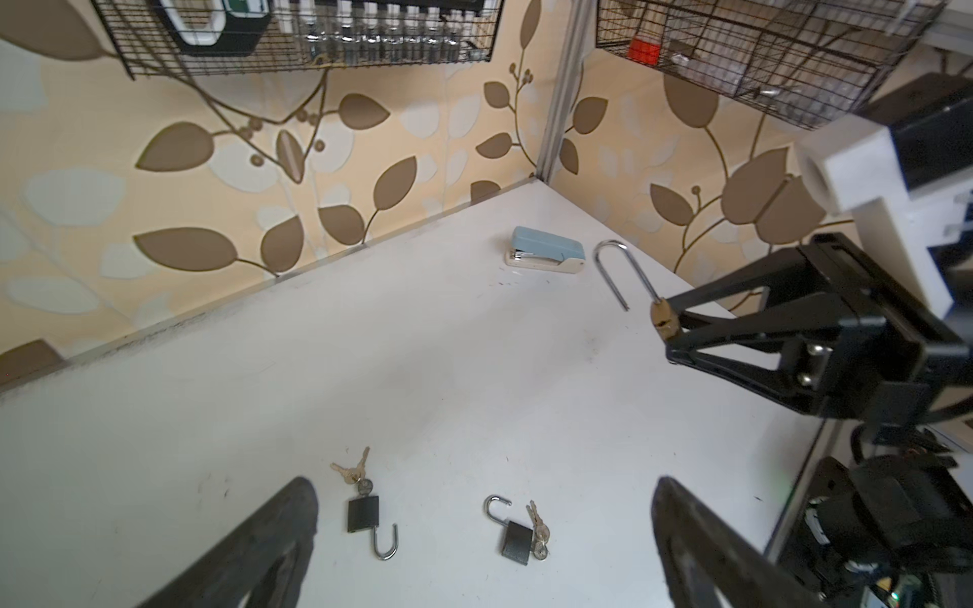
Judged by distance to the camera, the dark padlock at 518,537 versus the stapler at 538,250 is closer.
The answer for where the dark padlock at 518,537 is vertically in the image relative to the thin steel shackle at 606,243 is down.
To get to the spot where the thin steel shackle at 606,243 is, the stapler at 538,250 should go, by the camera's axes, 16 centimeters to the right, 3 centimeters up and 10 centimeters forward.
